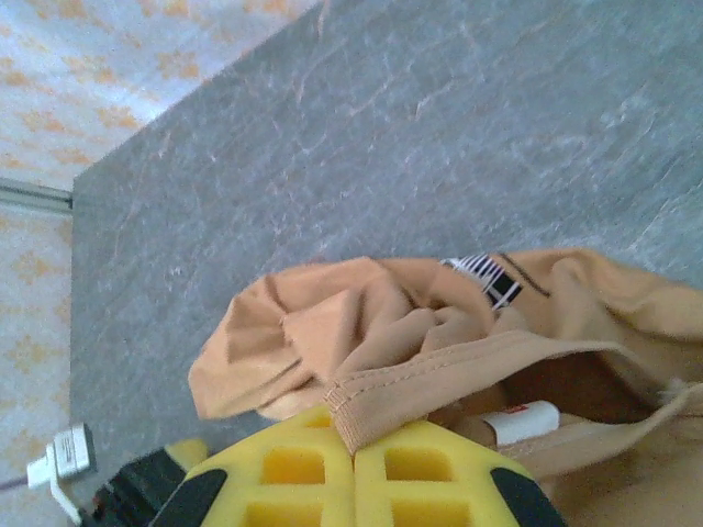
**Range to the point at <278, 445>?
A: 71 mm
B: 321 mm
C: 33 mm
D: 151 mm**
A: 71 mm

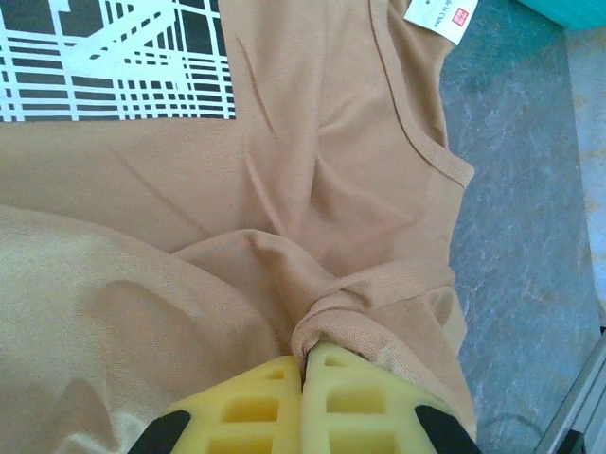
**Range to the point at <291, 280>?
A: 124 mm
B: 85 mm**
A: 124 mm

